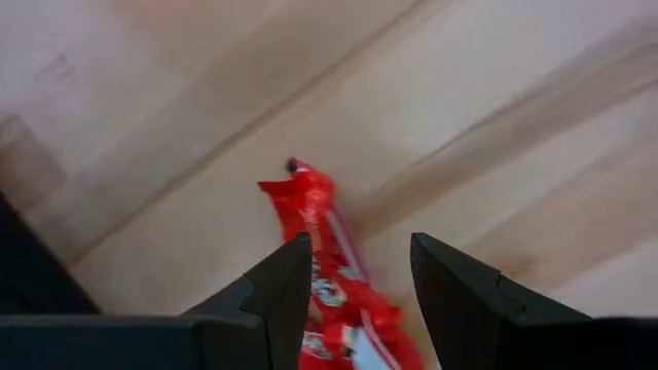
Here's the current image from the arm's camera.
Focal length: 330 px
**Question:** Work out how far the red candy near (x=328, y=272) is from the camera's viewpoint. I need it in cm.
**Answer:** I'd estimate 13.7 centimetres.

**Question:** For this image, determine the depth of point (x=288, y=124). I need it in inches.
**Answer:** Approximately 5.7 inches.

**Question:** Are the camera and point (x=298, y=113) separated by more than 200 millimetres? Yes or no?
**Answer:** no

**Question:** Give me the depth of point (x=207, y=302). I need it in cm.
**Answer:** Estimated at 6.3 centimetres.

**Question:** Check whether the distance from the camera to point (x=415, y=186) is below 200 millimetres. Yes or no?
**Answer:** yes

